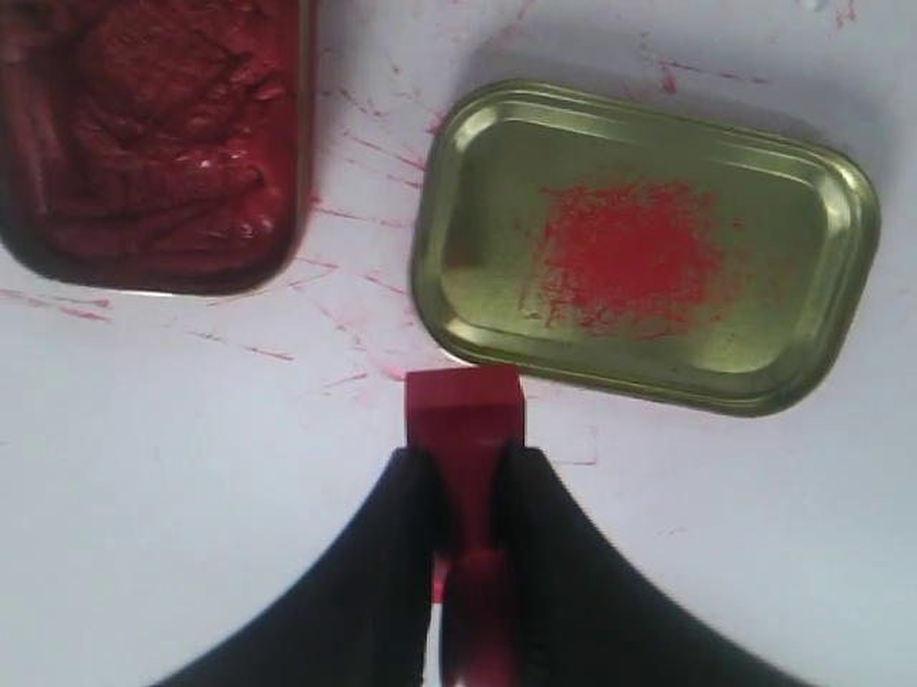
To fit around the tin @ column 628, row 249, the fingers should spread 8.7 cm.
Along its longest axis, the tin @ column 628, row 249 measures 13.9 cm.
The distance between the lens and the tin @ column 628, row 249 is 21.9 cm.
